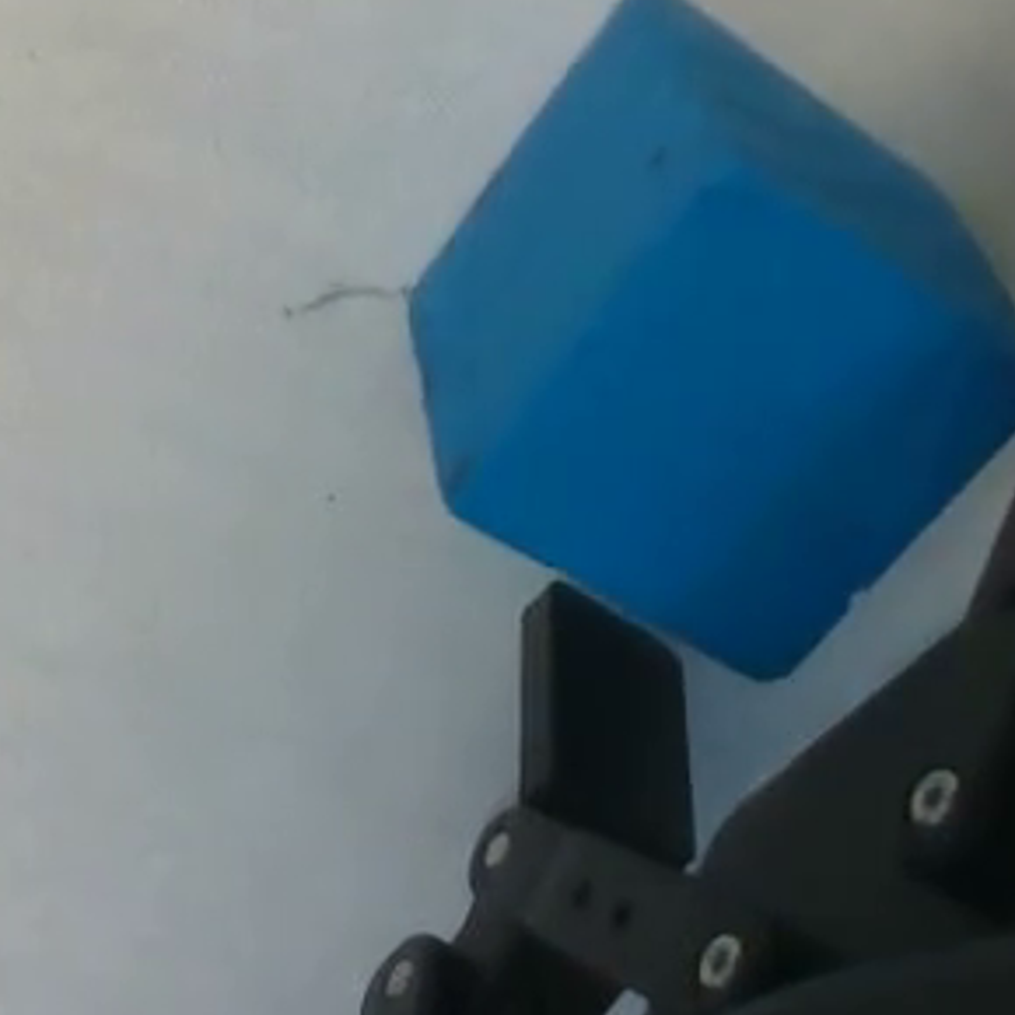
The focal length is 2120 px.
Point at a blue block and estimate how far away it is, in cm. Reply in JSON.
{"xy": [726, 351], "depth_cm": 22.0}
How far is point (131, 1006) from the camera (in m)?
0.338
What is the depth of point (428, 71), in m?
0.251
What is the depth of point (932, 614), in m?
0.308
